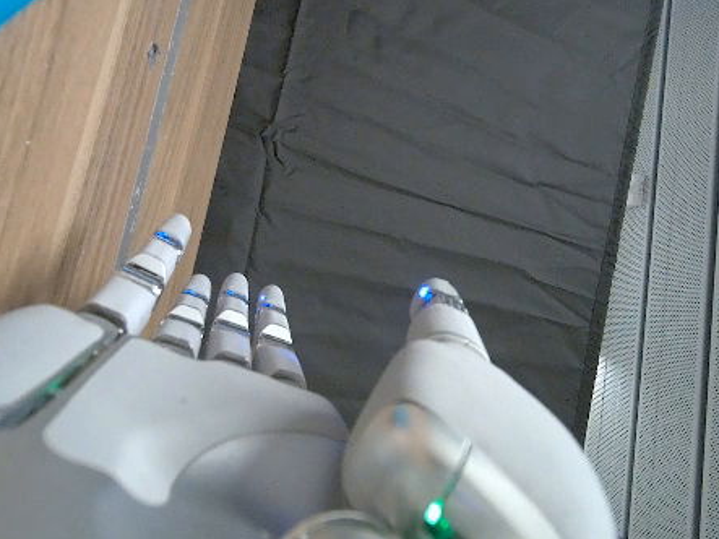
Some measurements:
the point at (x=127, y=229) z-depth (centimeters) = 23.2
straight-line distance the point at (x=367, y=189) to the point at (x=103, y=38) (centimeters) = 55.1
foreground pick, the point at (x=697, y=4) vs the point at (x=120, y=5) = point at (x=120, y=5)
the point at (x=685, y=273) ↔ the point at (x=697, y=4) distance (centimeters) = 95.2
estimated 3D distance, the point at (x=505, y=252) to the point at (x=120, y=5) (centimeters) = 75.8
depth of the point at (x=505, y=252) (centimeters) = 80.0
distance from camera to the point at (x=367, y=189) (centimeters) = 69.4
